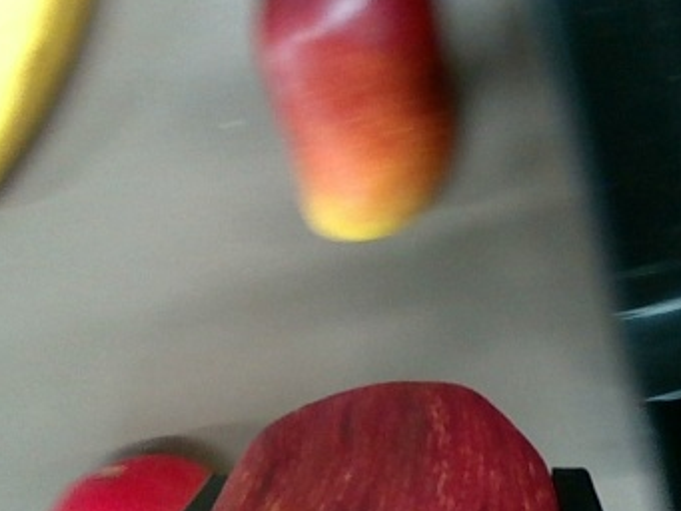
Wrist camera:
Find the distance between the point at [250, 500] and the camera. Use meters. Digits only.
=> 0.129
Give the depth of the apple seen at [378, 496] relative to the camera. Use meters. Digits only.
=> 0.120
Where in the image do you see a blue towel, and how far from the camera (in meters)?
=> No blue towel visible.
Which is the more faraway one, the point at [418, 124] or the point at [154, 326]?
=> point at [154, 326]
